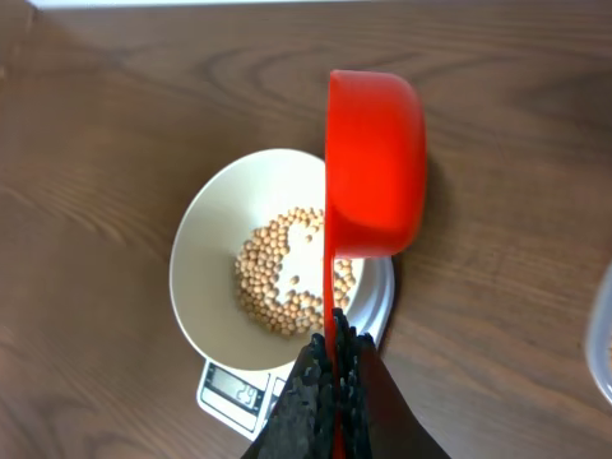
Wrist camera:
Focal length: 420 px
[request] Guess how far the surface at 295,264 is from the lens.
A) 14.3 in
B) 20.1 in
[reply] A
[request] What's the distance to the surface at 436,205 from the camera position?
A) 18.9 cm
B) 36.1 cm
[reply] B
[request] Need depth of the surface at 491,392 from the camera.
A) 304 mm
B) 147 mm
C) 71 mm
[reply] A
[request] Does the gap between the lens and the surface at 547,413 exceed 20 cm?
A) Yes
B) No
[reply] A
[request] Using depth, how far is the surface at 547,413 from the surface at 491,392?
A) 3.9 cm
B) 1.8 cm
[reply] A
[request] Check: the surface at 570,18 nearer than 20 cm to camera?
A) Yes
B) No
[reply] B
